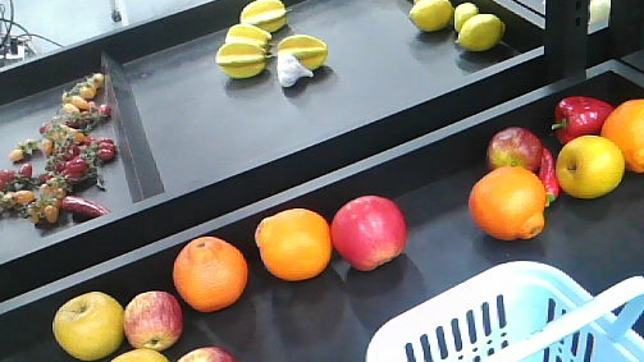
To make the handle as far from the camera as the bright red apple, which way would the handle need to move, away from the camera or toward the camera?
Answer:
away from the camera
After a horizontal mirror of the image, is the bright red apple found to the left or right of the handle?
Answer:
right
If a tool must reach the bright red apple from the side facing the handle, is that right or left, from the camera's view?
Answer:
right
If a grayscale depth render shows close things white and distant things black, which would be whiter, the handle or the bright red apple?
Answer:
the handle
